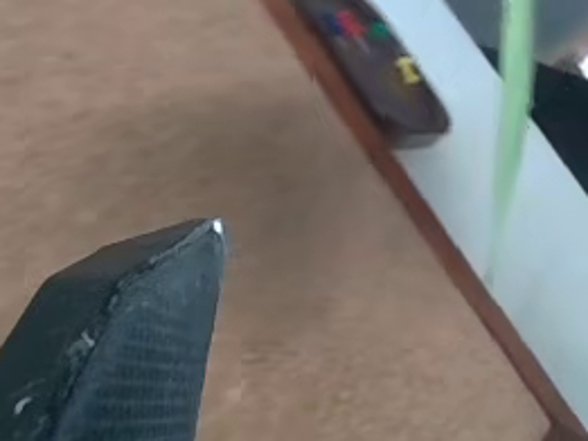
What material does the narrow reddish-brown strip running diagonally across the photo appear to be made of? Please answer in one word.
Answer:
Wood
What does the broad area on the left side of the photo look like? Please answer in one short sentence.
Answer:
It is a brown, mottled surface bordered by a reddish-brown edge.
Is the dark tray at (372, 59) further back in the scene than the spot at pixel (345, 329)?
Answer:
yes
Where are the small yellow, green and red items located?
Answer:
In the dark, elongated container
